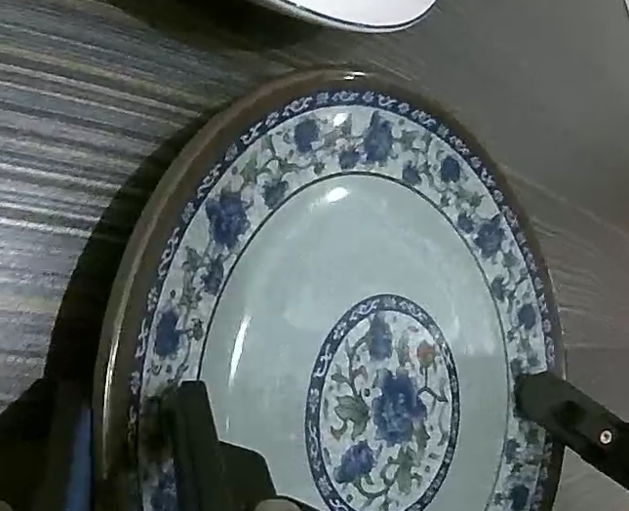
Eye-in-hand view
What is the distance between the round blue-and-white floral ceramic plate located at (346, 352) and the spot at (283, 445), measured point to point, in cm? Close to 3.4 cm.
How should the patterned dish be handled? Grip it gently by the rim and keep it level so it doesn't slip or chip.
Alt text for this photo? A robot gripper reaches over dishware with a blue floral pattern on a grey surface.
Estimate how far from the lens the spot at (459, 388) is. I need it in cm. I'd estimate 21.2 cm.
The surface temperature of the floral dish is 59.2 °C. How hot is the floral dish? The floral dish's surface is at 59.2 °C.
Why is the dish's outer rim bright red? It isn't red; the rim is brown.
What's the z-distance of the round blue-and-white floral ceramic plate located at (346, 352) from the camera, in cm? Around 17.7 cm.
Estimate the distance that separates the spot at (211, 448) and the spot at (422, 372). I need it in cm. Best guess: 11.4 cm.
